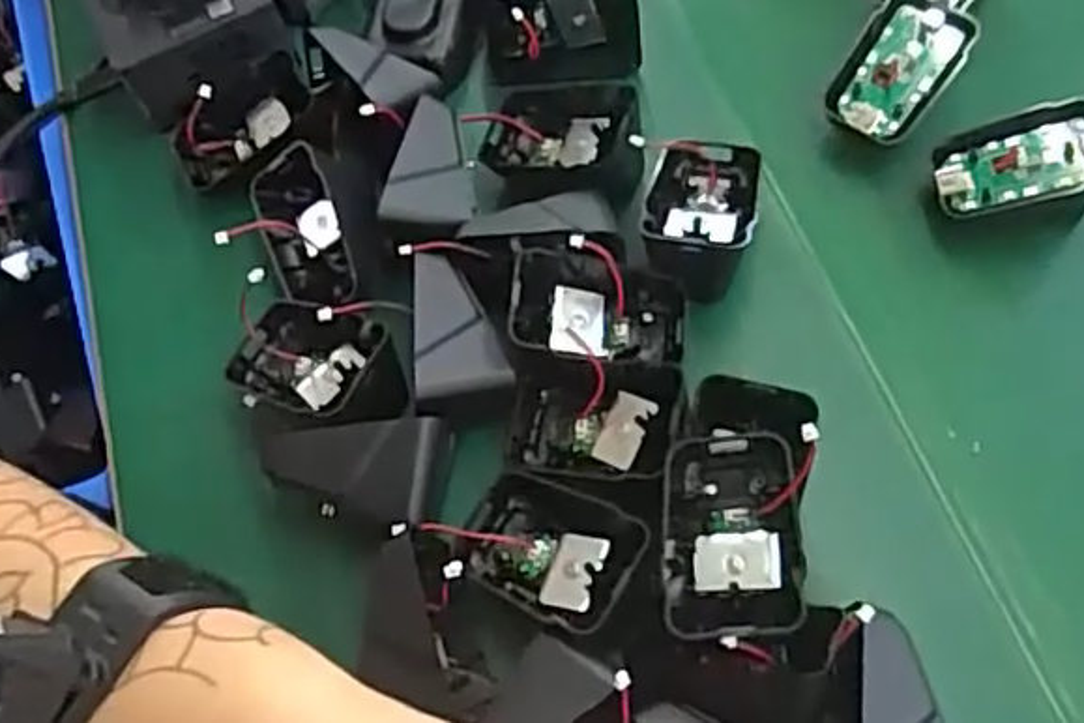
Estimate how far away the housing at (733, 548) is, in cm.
34.8
